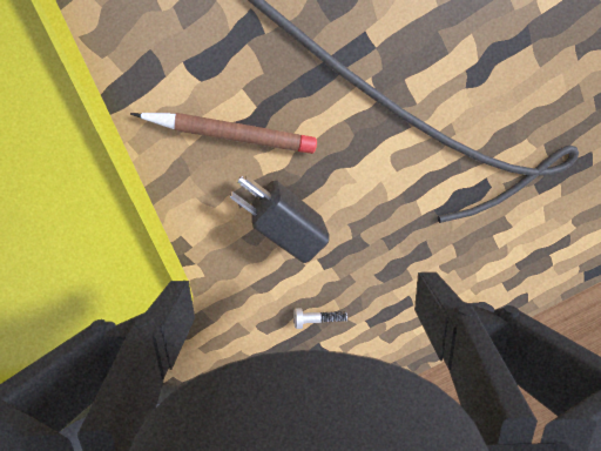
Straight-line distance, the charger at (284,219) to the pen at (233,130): 5.6 cm.
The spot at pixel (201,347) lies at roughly 28.5 cm from the camera.
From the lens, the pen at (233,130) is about 19.8 cm away.
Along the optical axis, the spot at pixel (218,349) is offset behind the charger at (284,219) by 8.8 cm.
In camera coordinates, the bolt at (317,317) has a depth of 27.2 cm.
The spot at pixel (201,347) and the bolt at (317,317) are 9.6 cm apart.
